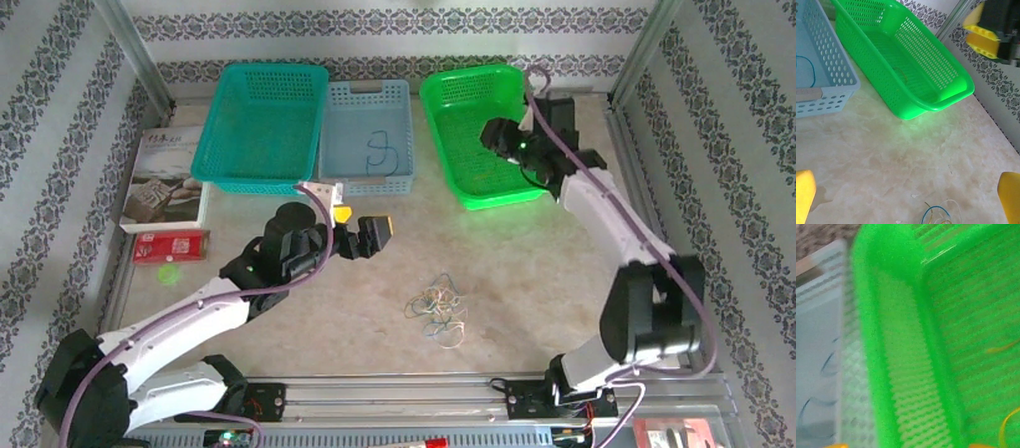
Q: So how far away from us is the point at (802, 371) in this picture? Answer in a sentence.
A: By my estimate, the point at (802, 371) is 0.453 metres from the camera.
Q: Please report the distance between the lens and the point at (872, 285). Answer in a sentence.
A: The estimated depth of the point at (872, 285) from the camera is 0.312 metres.
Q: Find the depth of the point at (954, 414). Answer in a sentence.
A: From the lens, the point at (954, 414) is about 0.295 metres away.
